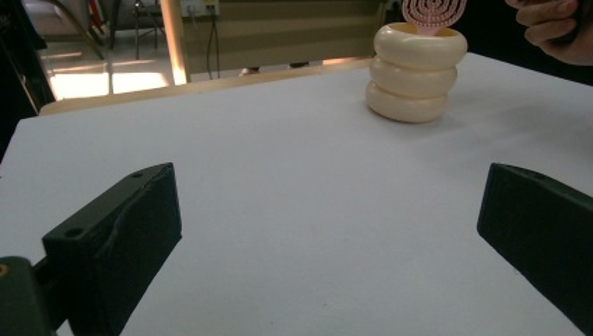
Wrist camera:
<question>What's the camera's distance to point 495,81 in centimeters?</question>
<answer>51.0</answer>
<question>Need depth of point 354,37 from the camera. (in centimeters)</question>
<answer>172.6</answer>
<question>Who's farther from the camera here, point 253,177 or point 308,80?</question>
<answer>point 308,80</answer>
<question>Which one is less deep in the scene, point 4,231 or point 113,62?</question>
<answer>point 4,231</answer>
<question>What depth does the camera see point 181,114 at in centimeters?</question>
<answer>36.9</answer>
